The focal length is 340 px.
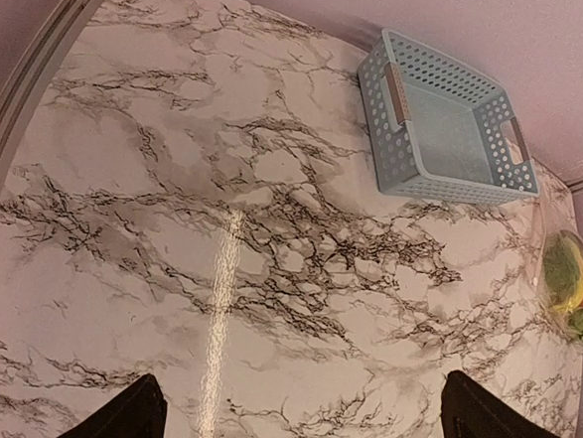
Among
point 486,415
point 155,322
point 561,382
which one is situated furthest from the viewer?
point 561,382

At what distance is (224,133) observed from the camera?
0.33m

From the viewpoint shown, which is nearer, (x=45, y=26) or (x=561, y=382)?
(x=45, y=26)

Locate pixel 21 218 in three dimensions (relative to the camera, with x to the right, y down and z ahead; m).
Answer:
(-0.240, -0.001, 0.232)

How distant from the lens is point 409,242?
1.293ft

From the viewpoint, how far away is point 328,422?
0.966 ft

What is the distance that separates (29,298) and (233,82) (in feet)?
0.99

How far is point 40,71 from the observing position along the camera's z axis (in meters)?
0.27

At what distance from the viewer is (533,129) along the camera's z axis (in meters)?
0.57

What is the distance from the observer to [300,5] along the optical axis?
412mm

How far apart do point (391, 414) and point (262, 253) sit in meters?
0.23

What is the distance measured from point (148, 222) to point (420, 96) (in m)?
0.43

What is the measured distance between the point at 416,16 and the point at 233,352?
48.4cm

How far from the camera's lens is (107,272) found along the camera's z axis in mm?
255

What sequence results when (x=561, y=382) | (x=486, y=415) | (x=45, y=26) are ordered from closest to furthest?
(x=486, y=415), (x=45, y=26), (x=561, y=382)

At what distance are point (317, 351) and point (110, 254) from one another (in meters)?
0.21

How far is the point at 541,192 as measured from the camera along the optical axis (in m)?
0.61

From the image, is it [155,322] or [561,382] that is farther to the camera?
[561,382]

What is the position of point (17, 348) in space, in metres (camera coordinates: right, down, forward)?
(-0.233, 0.108, 0.204)

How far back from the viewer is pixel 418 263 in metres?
0.39

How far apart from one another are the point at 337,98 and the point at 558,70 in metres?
0.41

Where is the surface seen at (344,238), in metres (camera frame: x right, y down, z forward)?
(0.056, 0.021, 0.357)

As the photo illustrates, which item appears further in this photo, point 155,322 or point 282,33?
point 282,33
